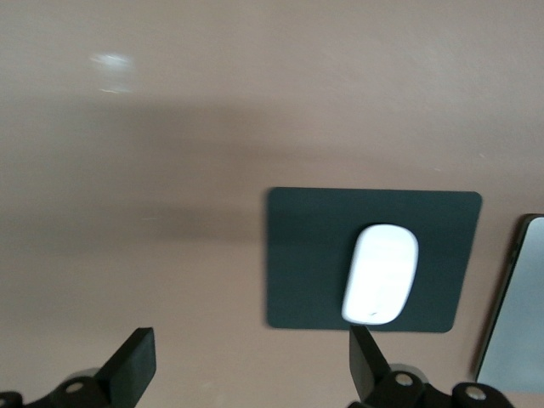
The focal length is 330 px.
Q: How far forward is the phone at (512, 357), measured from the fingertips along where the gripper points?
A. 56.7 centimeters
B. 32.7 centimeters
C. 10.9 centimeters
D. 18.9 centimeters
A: D
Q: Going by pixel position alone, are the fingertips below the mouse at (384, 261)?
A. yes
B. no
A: A
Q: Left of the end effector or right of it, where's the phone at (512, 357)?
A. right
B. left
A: A
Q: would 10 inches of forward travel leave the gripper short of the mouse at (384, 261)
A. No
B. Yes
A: A
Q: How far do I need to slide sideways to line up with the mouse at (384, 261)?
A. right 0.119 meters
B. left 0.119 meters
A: A
